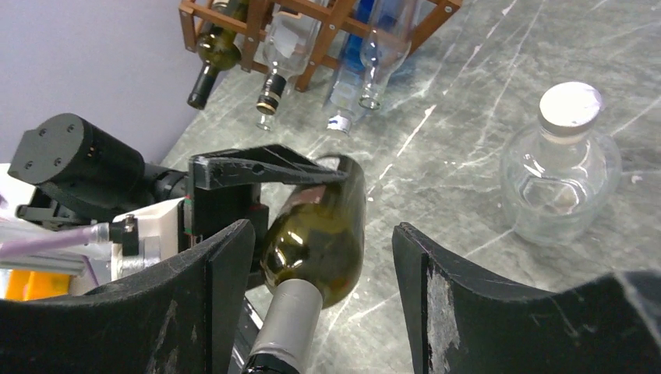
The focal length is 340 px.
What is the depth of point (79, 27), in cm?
60.5
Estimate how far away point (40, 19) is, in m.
0.57
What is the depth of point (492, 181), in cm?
44.2
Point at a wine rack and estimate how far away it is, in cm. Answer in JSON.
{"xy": [336, 19], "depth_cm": 44.1}
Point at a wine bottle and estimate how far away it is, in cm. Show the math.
Location: (315, 235)
Edge pixels: (261, 258), (359, 273)
Apparent size = √((359 - 261)² + (273 - 258)²) = 99 px
Real size ≈ 6.8 cm
Distance from the camera = focal length × real size / apparent size = 340 × 6.8 / 99 = 23.4 cm
